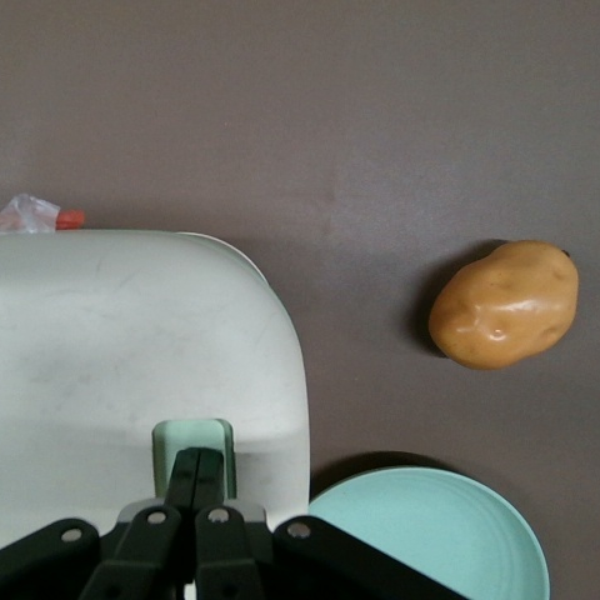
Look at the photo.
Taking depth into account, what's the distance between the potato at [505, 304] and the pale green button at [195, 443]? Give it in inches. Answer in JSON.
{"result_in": 8.3}

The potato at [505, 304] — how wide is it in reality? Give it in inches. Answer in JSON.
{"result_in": 3.6}

